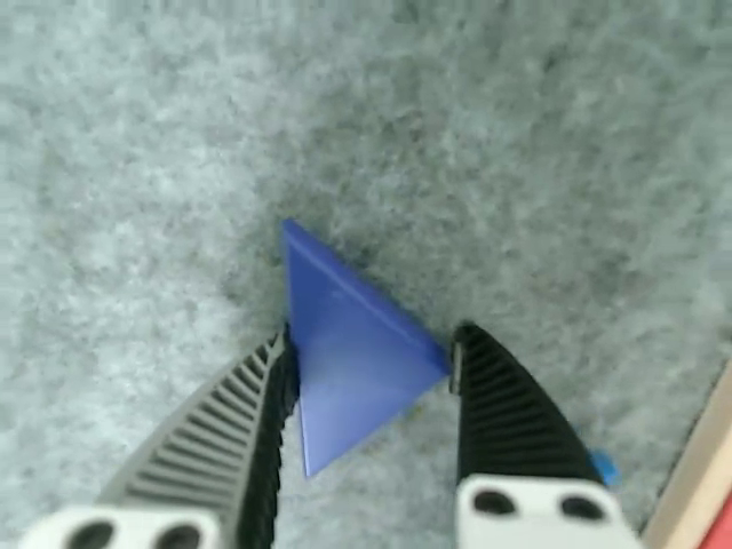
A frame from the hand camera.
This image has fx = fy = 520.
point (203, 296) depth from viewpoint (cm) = 11.2
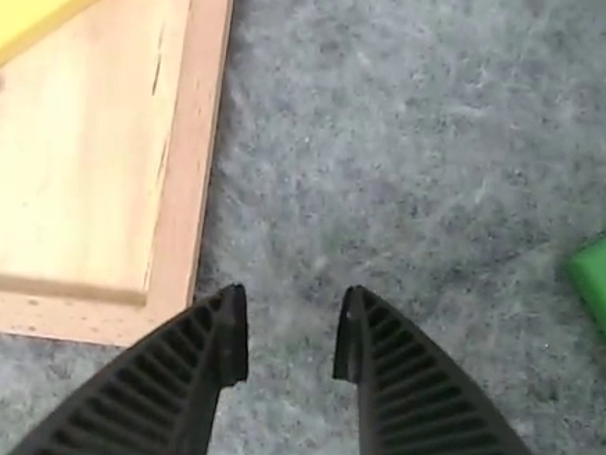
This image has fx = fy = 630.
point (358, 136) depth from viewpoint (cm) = 16.7
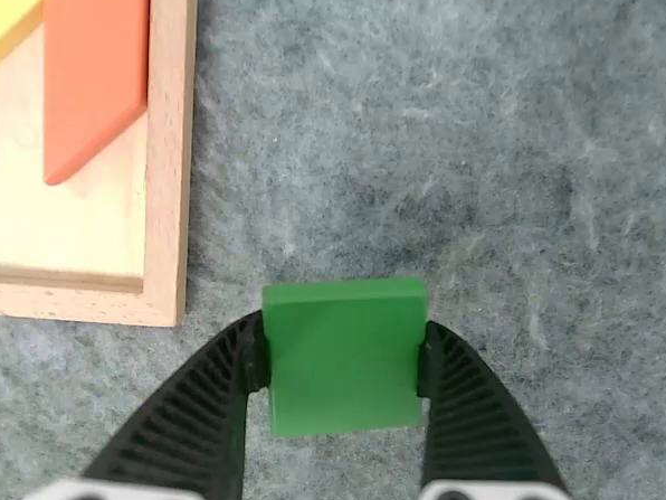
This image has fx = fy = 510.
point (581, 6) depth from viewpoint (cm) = 14.7
